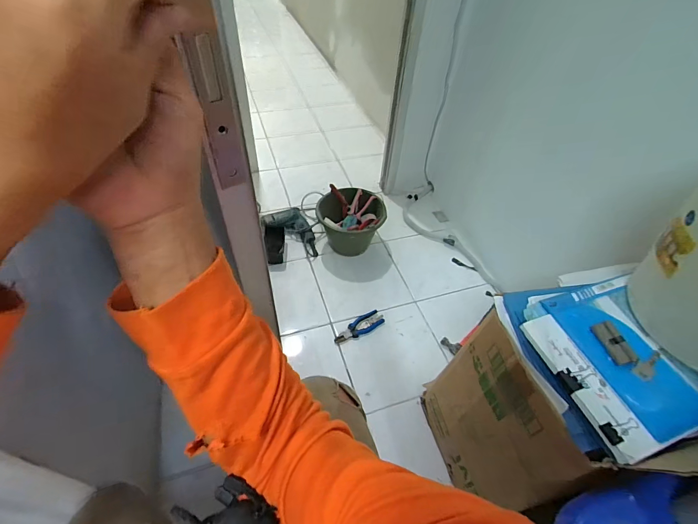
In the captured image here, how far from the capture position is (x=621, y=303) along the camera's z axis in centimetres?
55.6

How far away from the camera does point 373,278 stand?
125.4cm

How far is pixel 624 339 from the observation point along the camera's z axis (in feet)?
1.704

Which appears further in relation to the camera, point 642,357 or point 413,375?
point 413,375

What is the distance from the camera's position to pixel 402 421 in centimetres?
91.1

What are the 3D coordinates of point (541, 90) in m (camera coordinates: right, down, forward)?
(0.581, -0.517, 1.053)

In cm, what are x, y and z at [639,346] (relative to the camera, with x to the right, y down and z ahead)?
(43.1, 12.6, 51.9)

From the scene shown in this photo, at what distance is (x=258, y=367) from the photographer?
28.3 centimetres

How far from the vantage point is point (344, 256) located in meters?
1.282

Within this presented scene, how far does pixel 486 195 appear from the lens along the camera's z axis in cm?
126.5

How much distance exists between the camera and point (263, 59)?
2448 millimetres

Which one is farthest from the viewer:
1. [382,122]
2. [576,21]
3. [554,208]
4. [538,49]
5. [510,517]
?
[382,122]

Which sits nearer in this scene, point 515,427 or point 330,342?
point 515,427

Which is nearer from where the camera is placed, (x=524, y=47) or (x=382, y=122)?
(x=524, y=47)

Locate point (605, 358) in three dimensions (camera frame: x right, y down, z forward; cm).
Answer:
(37.2, 14.0, 50.6)

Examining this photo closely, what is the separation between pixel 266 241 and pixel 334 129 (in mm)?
951

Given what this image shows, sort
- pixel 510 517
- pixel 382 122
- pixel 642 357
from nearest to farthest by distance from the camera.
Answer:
1. pixel 510 517
2. pixel 642 357
3. pixel 382 122

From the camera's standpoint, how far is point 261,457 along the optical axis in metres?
0.291

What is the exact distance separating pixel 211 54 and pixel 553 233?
2.838ft

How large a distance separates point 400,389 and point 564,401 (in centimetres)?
54.4

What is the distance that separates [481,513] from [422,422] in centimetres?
75.1

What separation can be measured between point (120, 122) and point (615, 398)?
2.013 ft

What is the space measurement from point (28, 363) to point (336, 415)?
19.81 inches
